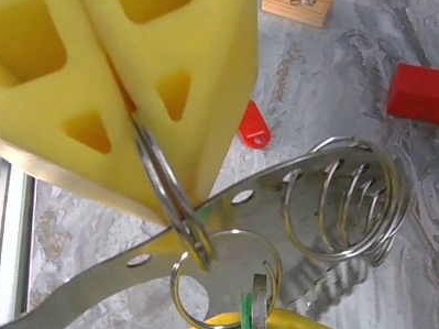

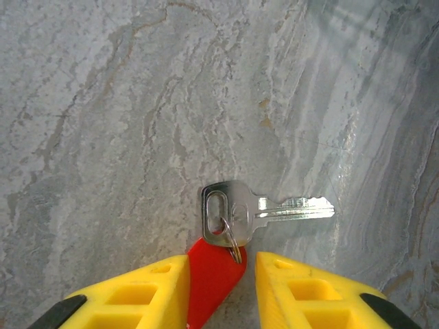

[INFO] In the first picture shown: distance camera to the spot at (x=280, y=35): 38.8 cm
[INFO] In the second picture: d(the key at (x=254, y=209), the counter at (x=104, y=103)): 7.0 cm
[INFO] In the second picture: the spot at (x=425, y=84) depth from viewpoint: 11.1 cm
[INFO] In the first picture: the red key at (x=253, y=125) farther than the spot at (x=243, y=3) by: 26.1 cm
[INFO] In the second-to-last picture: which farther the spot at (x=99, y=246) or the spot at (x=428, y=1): The spot at (x=428, y=1)
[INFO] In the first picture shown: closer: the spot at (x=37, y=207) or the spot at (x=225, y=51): The spot at (x=225, y=51)
